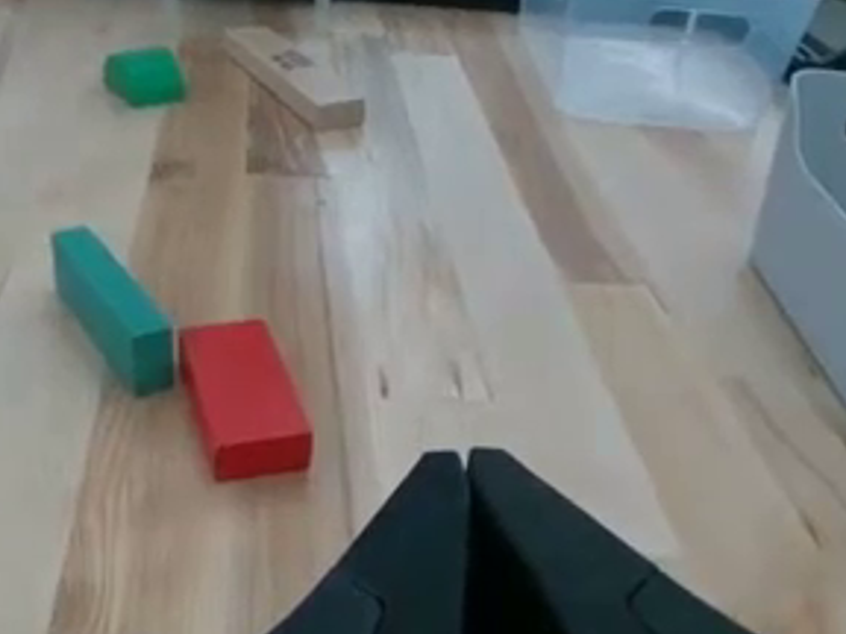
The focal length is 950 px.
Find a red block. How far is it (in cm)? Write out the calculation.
Location: (248, 409)
Edges: (194, 415), (291, 383)
Size in pixels = sqrt((291 - 194)**2 + (415 - 383)**2) = 102 px
Actual size ~ 3.3 cm
Distance from the camera = focal length * actual size / size in pixels = 950 * 3.3 / 102 = 30.7 cm
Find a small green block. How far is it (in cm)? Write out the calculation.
Location: (142, 71)
Edges: (104, 76), (183, 76)
Size in pixels = 183 - 104 = 79 px
Actual size ~ 4.2 cm
Distance from the camera = focal length * actual size / size in pixels = 950 * 4.2 / 79 = 50.5 cm
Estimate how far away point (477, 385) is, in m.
0.33
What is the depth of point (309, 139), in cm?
49.0
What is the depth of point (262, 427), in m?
0.28
